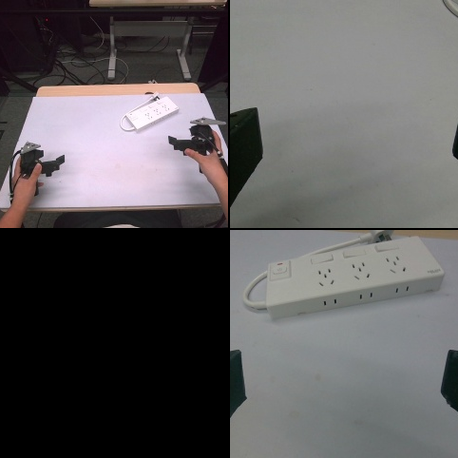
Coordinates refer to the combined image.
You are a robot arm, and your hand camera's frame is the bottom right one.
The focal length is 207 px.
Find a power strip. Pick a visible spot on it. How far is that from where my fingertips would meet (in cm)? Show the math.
Where the fingertips would meet: pixel (339, 355), depth ≈ 11.2 cm
Power strip: pixel (354, 275), depth ≈ 25.3 cm
Ahead = object depth - fingertip depth = 25.3 - 11.2 = 14.1 cm
Right of the fingertips ≈ 3.1 cm
Down from the fingertips ≈ -9.1 cm
Total distance = √(ahead² + right² + down²) = √(14.1² + 3.1² + (-9.1)²) = 17.1 cm
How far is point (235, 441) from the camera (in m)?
0.183
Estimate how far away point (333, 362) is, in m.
0.215
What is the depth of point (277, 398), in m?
0.201
